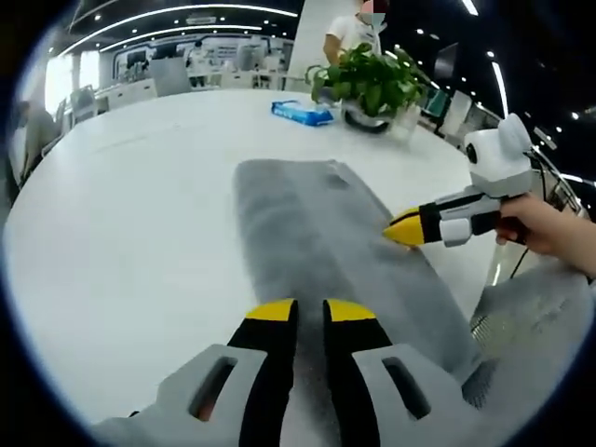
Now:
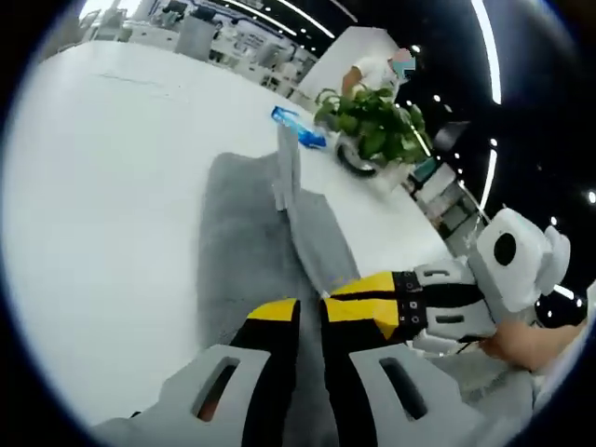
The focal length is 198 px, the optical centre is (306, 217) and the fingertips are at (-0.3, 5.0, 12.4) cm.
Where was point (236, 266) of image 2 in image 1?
[278, 247]
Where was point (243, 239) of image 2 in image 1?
[280, 223]
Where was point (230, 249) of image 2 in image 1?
[269, 234]
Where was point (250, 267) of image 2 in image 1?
[292, 245]
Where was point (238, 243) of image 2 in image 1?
[276, 227]
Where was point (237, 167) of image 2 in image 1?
[258, 168]
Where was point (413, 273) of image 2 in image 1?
[434, 202]
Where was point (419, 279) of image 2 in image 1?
[436, 203]
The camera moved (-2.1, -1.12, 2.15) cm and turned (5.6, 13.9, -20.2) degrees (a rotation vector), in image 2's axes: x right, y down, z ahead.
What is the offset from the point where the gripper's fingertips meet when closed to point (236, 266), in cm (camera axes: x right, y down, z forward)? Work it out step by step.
Match in image 1: (278, 247)
Lens distortion: too large to triangulate
Depth by eye ≈ 13.7 cm
Right of the camera ≈ -5.2 cm
Down from the camera ≈ 3.7 cm
Offset = (right, down, depth) - fingertips = (-5.2, 3.7, 13.7) - (-0.3, 5.0, 12.4) = (-4.9, -1.3, 1.3) cm
Is that point where the fingertips would close? maybe
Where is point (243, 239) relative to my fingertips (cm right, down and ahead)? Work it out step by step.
Match in image 1: (280, 223)
Lens distortion: too large to triangulate
Depth by eye ≈ 15.4 cm
Right of the camera ≈ -5.1 cm
Down from the camera ≈ 1.8 cm
Offset = (right, down, depth) - fingertips = (-5.1, 1.8, 15.4) - (-0.3, 5.0, 12.4) = (-4.8, -3.2, 3.0) cm
Is that point where the fingertips would close? no
